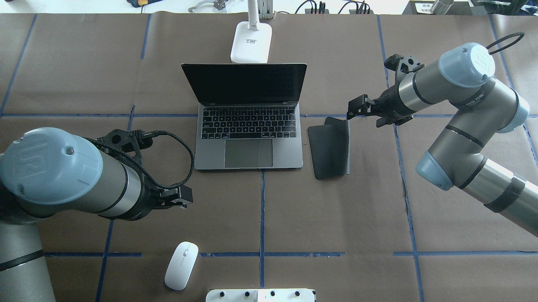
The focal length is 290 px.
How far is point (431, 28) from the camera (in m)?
1.027
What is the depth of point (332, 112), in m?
0.901
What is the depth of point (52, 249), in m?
0.756
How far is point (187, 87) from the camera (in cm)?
93.2
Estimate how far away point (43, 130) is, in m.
0.297
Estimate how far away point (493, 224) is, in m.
0.791
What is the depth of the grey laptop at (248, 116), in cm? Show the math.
True size ~ 31.1 cm
Edges: (197, 116), (299, 116)
Size in pixels = 299 - 197 = 102 px
Depth = focal length * true size / size in pixels = 290 * 31.1 / 102 = 88.4 cm
